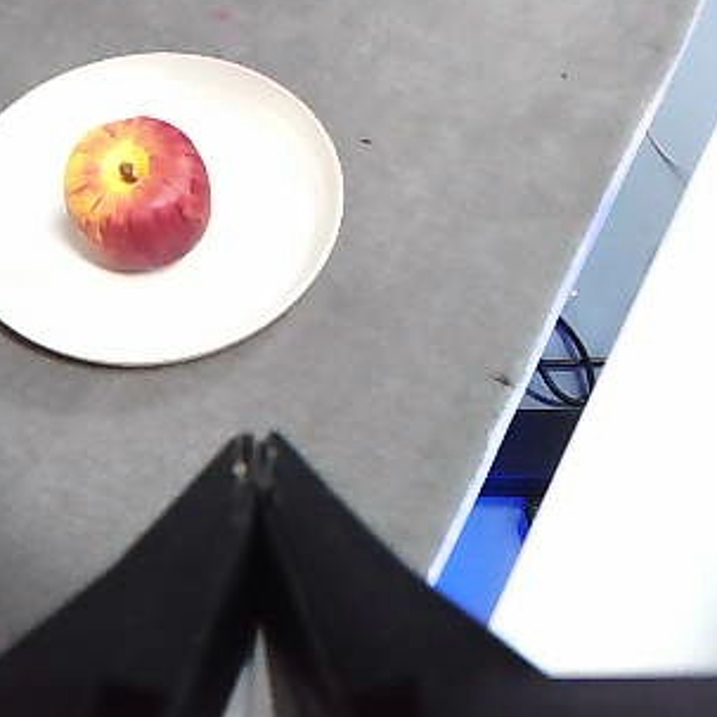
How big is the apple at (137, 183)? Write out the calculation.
Physical size: about 7.3 cm
Edge pixels: (137, 117), (137, 268)
Size in the image = 268 - 117 = 151 px
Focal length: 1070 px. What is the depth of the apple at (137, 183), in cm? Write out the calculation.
Distance from the camera = focal length * physical size / size in the image = 1070 * 7.3 / 151 = 51.7 cm
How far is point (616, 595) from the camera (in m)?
0.442
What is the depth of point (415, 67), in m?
0.623
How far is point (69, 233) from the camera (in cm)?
55.5
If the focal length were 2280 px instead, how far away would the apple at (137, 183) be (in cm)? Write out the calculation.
Distance from the camera = focal length * physical size / size in the image = 2280 * 7.3 / 151 = 110.2 cm
